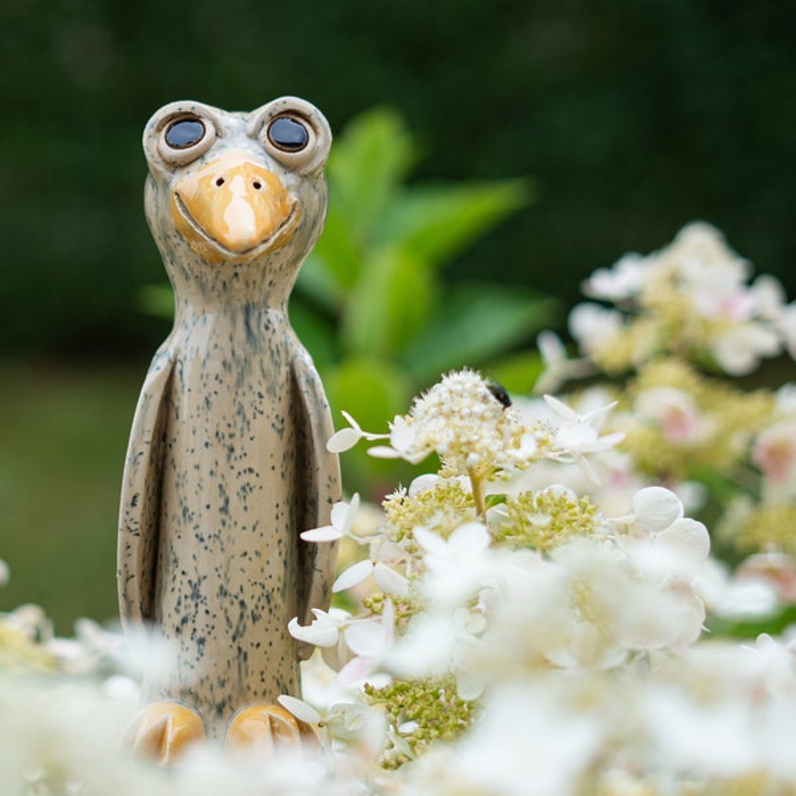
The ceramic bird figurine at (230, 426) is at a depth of six hundred sixty-three millimetres.
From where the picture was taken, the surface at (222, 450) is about six hundred sixty-two millimetres away.
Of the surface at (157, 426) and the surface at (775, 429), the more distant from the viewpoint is the surface at (775, 429).
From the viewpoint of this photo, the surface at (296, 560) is six hundred eighty-one millimetres away.
